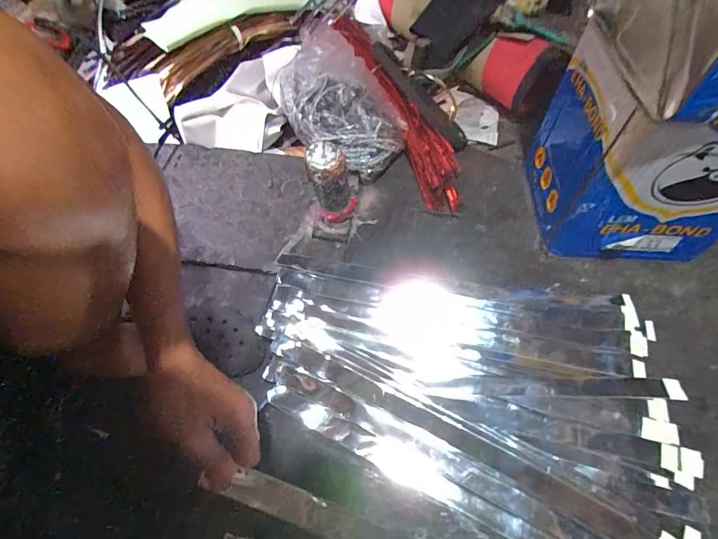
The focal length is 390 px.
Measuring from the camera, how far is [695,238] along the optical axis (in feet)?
1.863

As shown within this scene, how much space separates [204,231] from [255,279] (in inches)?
5.04

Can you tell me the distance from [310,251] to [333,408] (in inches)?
9.56

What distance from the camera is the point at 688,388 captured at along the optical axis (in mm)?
516

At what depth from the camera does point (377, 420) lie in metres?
0.506

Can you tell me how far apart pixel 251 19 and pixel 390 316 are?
688 millimetres

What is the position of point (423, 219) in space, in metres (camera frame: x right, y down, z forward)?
(0.111, -0.087, 0.676)

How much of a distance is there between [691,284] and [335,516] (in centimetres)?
61.6

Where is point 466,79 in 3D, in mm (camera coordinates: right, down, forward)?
(233, -413, 849)

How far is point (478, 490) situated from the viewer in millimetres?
471

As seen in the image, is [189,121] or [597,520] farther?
[189,121]

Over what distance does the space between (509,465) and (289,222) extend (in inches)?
18.65

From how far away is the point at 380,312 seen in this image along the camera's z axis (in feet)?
1.894

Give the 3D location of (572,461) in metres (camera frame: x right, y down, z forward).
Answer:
(0.261, 0.234, 0.479)

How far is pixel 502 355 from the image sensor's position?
0.546 meters

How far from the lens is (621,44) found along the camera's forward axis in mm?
474

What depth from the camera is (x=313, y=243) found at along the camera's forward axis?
633 mm

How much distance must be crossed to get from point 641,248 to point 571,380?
0.799ft

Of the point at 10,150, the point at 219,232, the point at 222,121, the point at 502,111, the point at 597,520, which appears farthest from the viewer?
the point at 502,111

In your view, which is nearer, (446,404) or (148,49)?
(446,404)

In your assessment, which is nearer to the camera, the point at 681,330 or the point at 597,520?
the point at 597,520

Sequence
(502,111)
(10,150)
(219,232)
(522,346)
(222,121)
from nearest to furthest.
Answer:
(10,150)
(522,346)
(219,232)
(222,121)
(502,111)

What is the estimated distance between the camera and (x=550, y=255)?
0.639 meters
